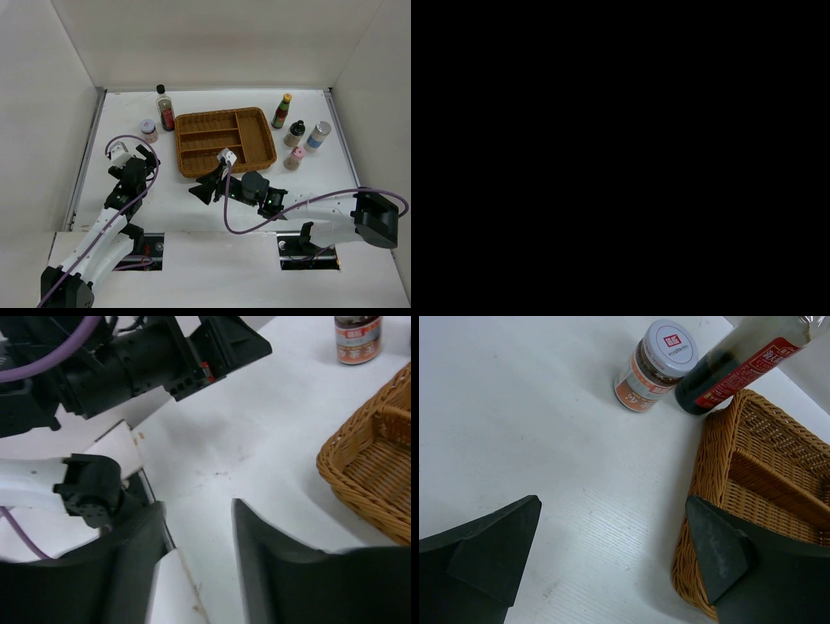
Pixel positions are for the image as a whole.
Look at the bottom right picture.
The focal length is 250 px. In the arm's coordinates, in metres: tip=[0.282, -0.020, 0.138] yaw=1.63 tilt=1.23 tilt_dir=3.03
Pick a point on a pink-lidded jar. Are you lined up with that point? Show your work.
Pink-lidded jar: at (657, 364)
Where the gripper would land if it went straight down: (564, 523)
Gap right in the image ≈ 0.062 m
Gap up in the image ≈ 0.150 m
Image right, in the arm's axes = (cos(yaw), sin(yaw)) = (cos(1.63), sin(1.63)) = (-0.059, 0.998)
Image up, in the arm's axes = (-sin(yaw), cos(yaw)) = (-0.998, -0.059)
Move = gap right * image right + gap up * image up = 0.062 * (-0.059, 0.998) + 0.150 * (-0.998, -0.059) = (-0.153, 0.053) m
Target = tip + move = (0.282, -0.020) + (-0.153, 0.053) = (0.129, 0.033) m
Distance to move = sqrt((-0.153)^2 + 0.053^2) = 0.162 m
Lined up (within 0.02 m)? 0.162 >= 0.02, so no
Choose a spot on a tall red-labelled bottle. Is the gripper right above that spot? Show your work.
Tall red-labelled bottle: at (740, 368)
Where the gripper would land if it went straight down: (564, 523)
Gap right in the image ≈ 0.160 m
Gap up in the image ≈ 0.165 m
Image right, in the arm's axes = (cos(yaw), sin(yaw)) = (cos(1.63), sin(1.63)) = (-0.059, 0.998)
Image up, in the arm's axes = (-sin(yaw), cos(yaw)) = (-0.998, -0.059)
Move = gap right * image right + gap up * image up = 0.160 * (-0.059, 0.998) + 0.165 * (-0.998, -0.059) = (-0.174, 0.150) m
Target = tip + move = (0.282, -0.020) + (-0.174, 0.150) = (0.108, 0.130) m
Distance to move = sqrt((-0.174)^2 + 0.150^2) = 0.230 m
Lined up (within 0.02 m)? 0.230 >= 0.02, so no
